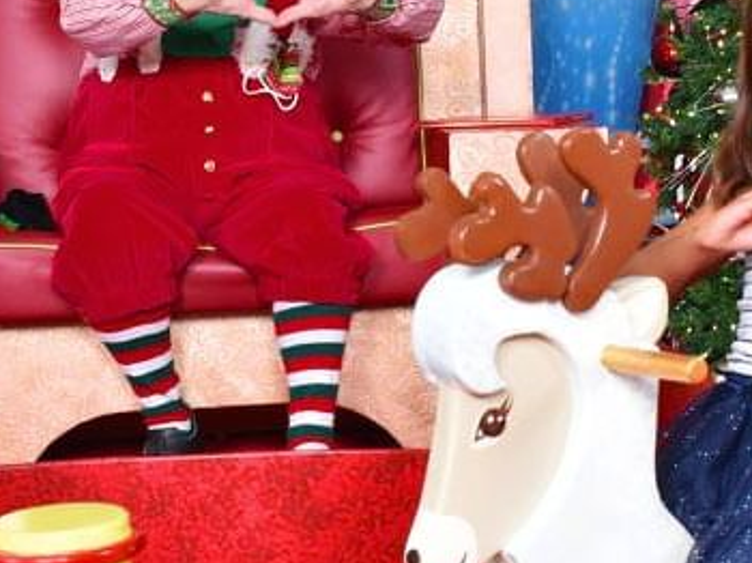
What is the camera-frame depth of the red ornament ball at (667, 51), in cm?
326.6
